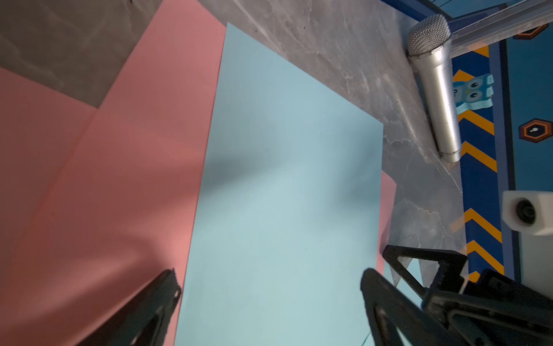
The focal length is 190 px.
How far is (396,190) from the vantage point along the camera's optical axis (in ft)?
0.859

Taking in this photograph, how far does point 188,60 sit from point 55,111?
0.212 feet

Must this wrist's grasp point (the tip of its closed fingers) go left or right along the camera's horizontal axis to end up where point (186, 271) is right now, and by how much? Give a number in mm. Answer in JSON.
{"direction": "left", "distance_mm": 48}

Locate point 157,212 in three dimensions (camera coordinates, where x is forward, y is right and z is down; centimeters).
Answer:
(10.2, -6.0, 2.1)

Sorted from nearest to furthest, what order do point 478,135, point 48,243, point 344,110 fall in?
1. point 48,243
2. point 344,110
3. point 478,135

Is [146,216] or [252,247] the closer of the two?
[146,216]

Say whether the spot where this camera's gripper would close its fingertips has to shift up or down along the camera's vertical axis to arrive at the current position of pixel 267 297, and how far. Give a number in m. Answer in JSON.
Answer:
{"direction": "down", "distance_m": 0.036}

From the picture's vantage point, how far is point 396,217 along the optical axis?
26.0 cm

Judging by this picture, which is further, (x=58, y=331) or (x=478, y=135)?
(x=478, y=135)

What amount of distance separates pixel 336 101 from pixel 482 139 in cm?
53.0

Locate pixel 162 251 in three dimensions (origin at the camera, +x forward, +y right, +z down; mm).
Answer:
(103, -58, 41)

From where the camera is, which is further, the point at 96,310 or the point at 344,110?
the point at 344,110

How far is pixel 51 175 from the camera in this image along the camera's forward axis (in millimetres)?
81

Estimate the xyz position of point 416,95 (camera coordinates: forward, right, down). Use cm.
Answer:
(31.1, 23.6, -11.2)

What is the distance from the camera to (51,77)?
81mm

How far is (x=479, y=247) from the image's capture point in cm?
50.9

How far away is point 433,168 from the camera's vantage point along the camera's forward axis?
1.140 ft

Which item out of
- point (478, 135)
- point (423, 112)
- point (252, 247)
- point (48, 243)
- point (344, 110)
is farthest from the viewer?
point (478, 135)

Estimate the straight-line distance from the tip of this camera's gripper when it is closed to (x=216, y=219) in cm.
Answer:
4.7

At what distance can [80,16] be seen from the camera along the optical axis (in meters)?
0.087

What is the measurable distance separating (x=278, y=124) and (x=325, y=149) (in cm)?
5.6

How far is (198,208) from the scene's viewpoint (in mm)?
114

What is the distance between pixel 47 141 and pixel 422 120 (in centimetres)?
42.6

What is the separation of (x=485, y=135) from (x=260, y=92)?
24.36 inches

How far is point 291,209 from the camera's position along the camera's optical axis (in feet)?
0.507

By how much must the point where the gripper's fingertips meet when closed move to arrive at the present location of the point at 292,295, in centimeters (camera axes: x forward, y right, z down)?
(5.8, 1.7, 4.3)

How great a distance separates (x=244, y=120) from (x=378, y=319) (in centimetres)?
12.5
